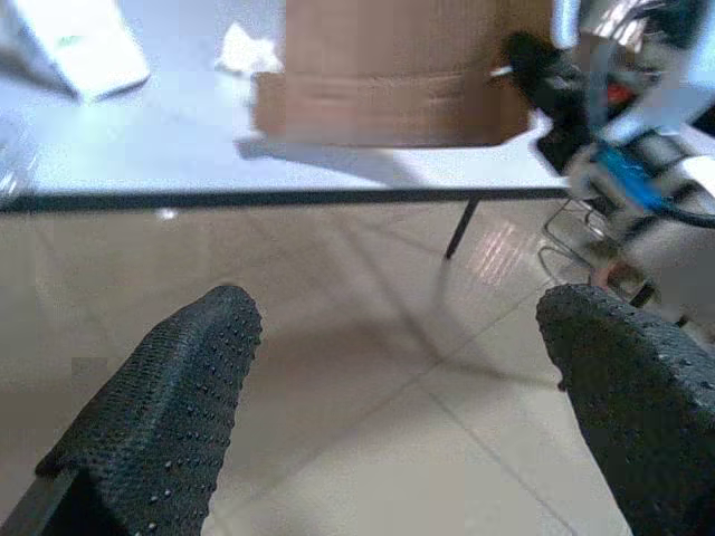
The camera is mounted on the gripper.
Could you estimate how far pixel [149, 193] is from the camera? 0.266 m.
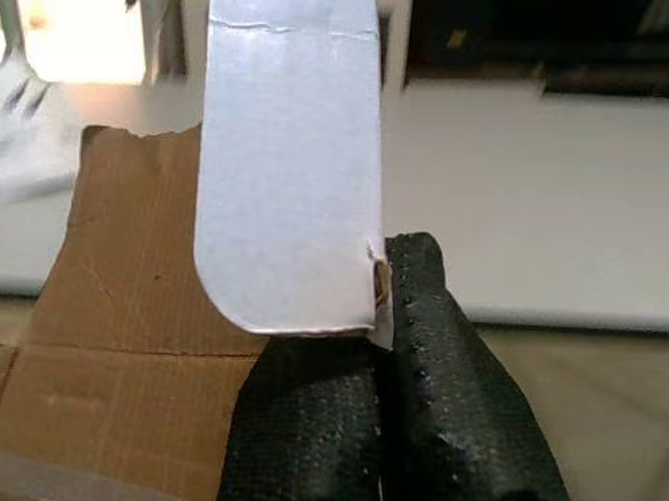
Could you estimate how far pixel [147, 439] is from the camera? 0.111 m.
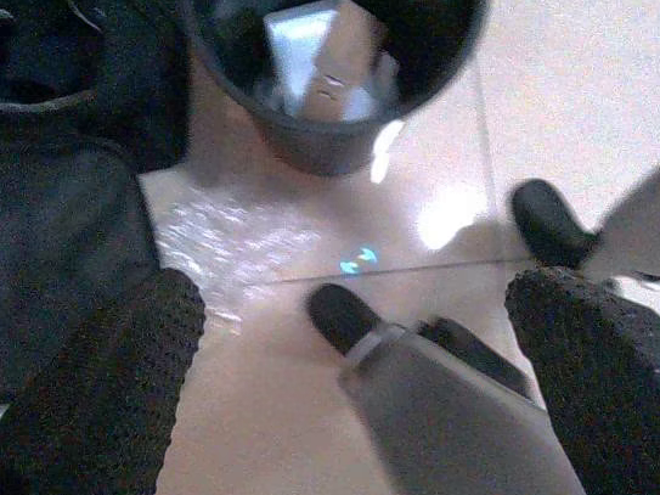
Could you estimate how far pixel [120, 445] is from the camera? 0.068 m.
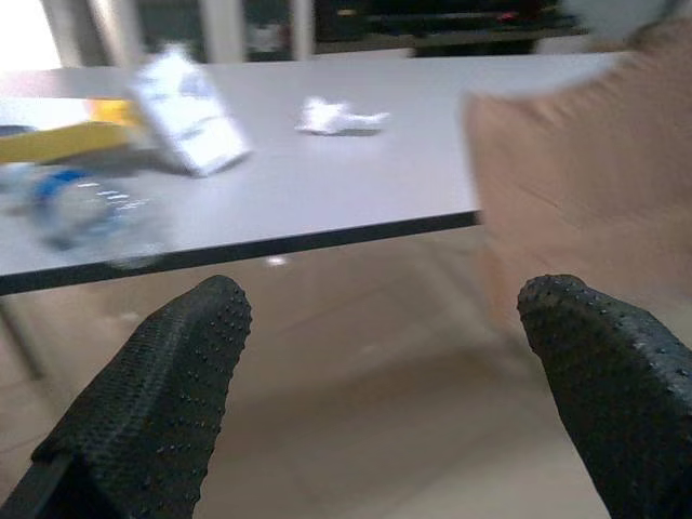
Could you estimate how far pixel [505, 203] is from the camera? 0.275 m.
